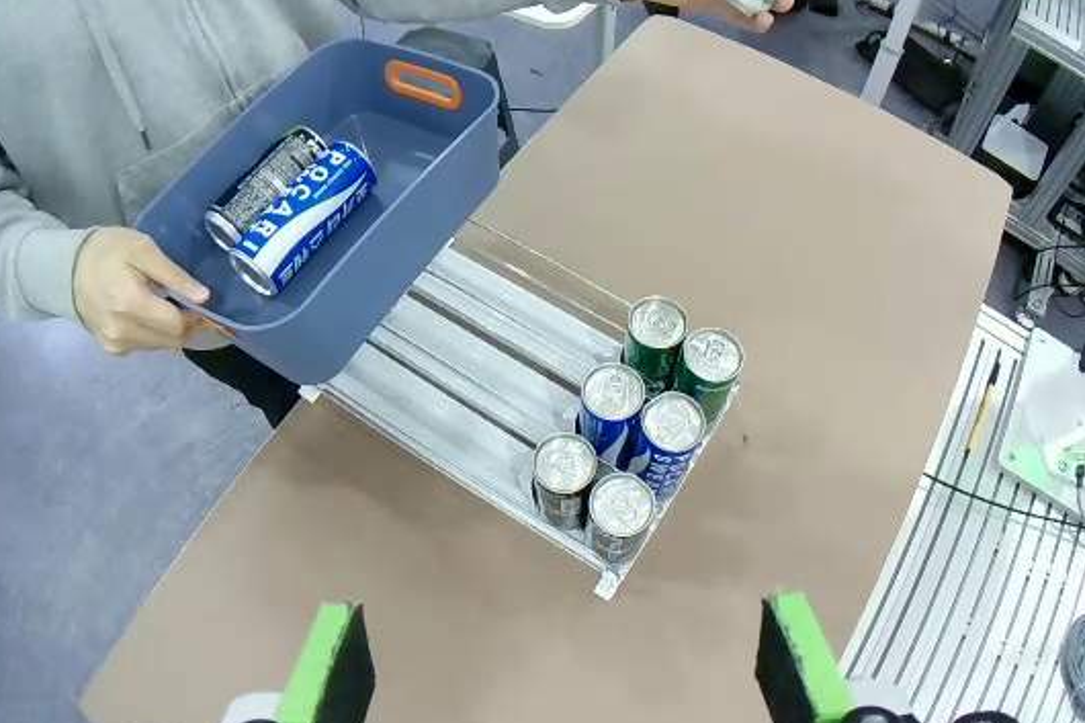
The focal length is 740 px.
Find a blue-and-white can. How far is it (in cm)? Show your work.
Pixel: (670, 439)
Opposite edges: (639, 431), (692, 457)
Size in the image = √((692 - 639)² + (457 - 431)²) = 59 px
Real size ≈ 4.7 cm
Distance = focal length · real size / size in the image = 740 · 4.7 / 59 = 58.9 cm
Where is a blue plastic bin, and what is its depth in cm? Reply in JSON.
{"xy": [414, 109], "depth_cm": 61.4}
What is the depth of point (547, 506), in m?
0.623
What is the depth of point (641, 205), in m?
0.856
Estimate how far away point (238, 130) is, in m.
0.539
